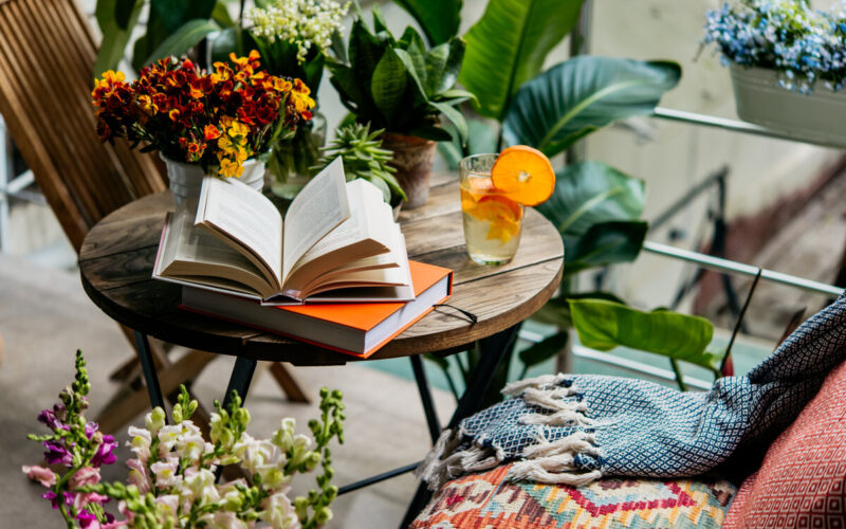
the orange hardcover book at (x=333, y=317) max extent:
0.8 ft
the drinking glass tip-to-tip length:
0.4 ft
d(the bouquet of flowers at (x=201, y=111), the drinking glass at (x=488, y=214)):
1.0 ft
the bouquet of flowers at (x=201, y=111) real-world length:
0.7 ft
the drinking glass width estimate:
0.2 ft
